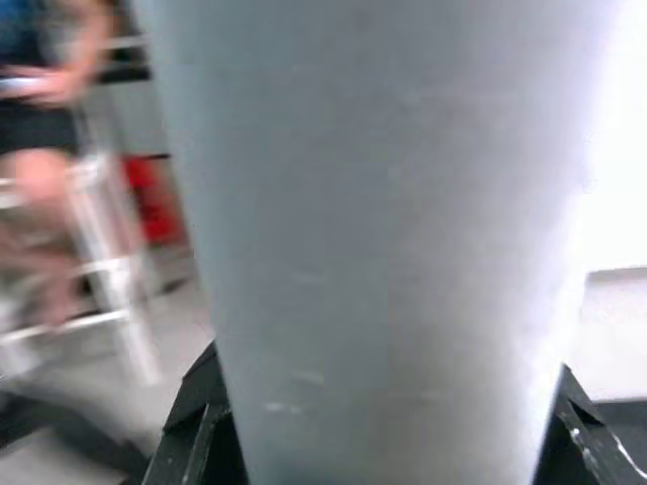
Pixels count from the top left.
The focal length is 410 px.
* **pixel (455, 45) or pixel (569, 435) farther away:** pixel (569, 435)
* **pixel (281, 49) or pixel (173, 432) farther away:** pixel (173, 432)
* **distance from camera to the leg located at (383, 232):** 45 millimeters
